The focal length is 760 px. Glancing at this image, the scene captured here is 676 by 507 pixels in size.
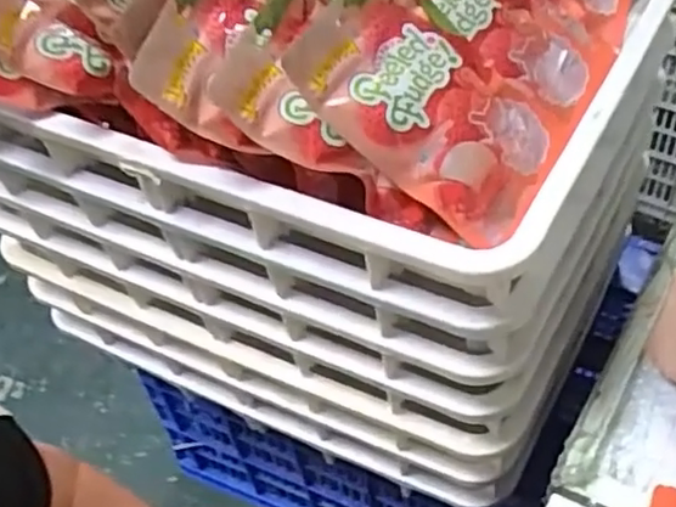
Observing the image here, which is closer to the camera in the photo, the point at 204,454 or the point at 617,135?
the point at 617,135

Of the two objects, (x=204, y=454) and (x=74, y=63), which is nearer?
(x=74, y=63)

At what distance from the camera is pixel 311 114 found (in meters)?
0.56

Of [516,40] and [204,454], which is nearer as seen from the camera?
[516,40]

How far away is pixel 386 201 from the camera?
579 millimetres

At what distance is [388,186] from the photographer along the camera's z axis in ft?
1.87

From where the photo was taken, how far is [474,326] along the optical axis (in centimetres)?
55.5

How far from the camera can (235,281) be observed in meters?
0.70

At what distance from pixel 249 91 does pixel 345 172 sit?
0.09 metres

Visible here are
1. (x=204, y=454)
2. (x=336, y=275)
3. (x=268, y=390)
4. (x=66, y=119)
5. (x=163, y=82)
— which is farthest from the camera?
(x=204, y=454)

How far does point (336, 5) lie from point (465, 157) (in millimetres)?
147

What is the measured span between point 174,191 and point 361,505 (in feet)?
2.08

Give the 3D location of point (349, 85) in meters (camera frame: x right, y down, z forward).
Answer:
(0.011, -0.120, 0.562)

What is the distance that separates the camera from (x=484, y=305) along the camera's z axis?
1.853 ft

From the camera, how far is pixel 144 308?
33.00 inches

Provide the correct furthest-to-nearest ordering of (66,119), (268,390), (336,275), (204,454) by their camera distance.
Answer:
(204,454) > (268,390) > (66,119) > (336,275)

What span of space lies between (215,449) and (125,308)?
44.9 cm

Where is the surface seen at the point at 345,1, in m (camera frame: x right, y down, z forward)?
(0.009, -0.186, 0.583)

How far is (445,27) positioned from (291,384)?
1.225 ft

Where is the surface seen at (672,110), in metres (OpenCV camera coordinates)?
(0.678, -0.294, 1.469)

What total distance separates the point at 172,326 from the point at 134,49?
345 mm

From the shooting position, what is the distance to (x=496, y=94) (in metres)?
0.60

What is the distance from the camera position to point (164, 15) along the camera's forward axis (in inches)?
22.89
